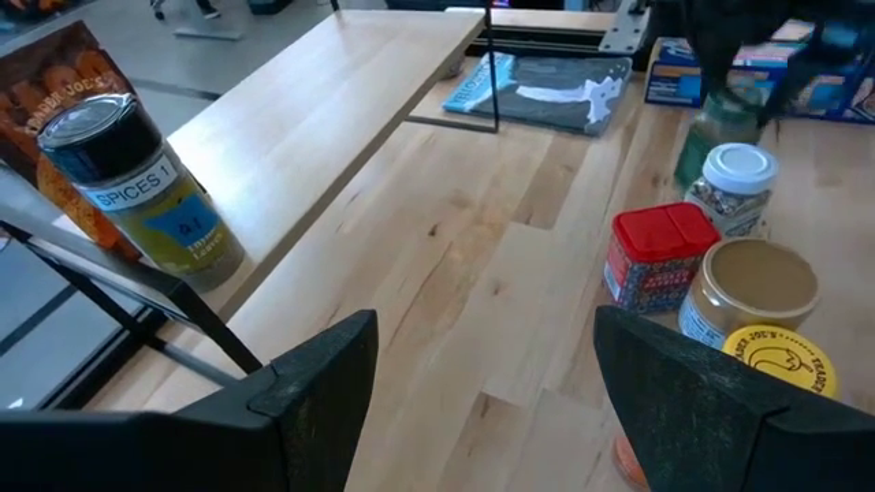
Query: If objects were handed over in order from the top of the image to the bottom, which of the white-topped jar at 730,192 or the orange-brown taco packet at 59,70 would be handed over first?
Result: the orange-brown taco packet
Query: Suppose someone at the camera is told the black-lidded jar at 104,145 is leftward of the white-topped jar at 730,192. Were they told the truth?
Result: yes
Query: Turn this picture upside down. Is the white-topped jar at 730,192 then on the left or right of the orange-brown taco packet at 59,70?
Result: left
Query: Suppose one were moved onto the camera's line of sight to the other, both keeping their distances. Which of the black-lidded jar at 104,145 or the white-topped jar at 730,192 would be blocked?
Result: the white-topped jar
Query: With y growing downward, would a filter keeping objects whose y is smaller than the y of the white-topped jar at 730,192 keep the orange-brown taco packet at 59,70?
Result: yes
